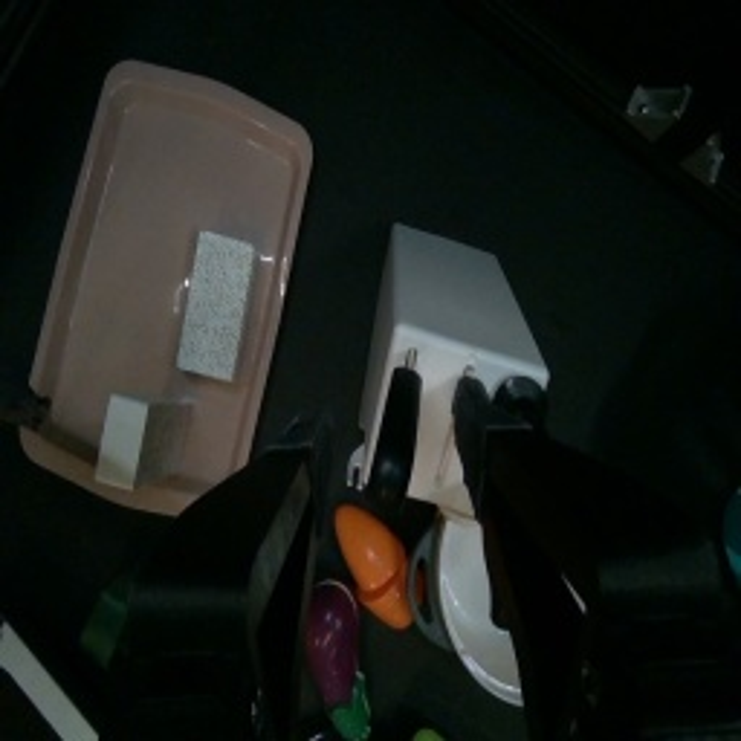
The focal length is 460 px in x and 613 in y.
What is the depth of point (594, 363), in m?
0.342
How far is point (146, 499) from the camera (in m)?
0.302
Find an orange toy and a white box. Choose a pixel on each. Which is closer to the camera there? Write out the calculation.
Orange toy: at (363, 545), depth ≈ 29.3 cm
White box: at (441, 325), depth ≈ 20.5 cm
Compare the depths: 20.5 < 29.3
Closer to the camera: white box
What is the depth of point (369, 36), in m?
0.348
